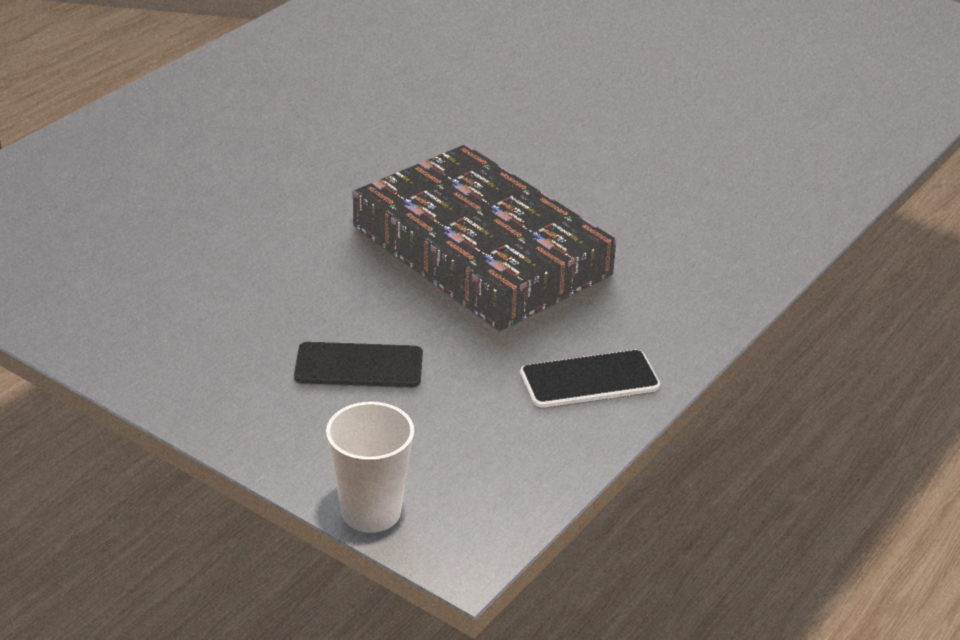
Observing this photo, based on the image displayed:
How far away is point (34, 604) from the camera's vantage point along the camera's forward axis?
2.672m

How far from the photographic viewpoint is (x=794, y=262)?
6.768ft

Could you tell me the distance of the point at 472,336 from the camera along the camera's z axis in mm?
1919

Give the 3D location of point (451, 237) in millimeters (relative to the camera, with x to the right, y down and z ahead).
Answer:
(-35, -101, 1987)

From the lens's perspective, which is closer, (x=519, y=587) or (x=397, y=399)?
(x=519, y=587)

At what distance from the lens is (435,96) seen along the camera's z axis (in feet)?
7.798

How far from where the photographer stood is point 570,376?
1.852 m

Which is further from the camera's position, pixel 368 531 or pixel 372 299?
pixel 372 299

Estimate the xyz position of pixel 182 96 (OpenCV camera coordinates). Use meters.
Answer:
(-0.430, -0.323, 2.354)

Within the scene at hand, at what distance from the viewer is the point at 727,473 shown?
2.980m

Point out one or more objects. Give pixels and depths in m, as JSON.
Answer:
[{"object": "box", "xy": [484, 235], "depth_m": 1.993}]

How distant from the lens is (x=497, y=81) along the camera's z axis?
95.23 inches

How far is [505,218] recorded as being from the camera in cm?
202.4

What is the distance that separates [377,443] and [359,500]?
0.235ft

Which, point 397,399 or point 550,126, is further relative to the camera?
point 550,126

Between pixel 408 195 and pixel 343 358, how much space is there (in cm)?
28.8

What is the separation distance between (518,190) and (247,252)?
352 mm

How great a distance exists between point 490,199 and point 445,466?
449 mm
